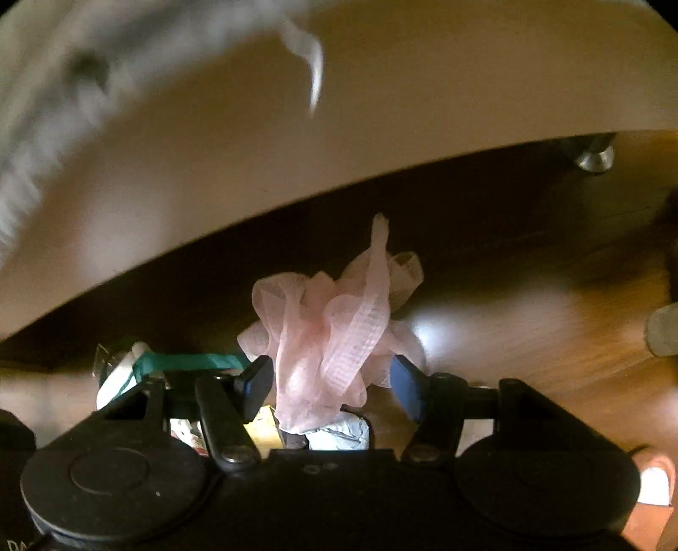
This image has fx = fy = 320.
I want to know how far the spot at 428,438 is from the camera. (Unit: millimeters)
Estimated at 62 millimeters.
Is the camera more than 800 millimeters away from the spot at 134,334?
Nope
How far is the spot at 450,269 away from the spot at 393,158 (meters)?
Roughly 0.185 meters.
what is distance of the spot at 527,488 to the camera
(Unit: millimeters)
The depth is 40 millimeters.
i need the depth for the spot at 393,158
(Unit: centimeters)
11.4 centimeters from the camera.
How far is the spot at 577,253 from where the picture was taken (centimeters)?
Roughly 23.8 centimeters from the viewpoint.
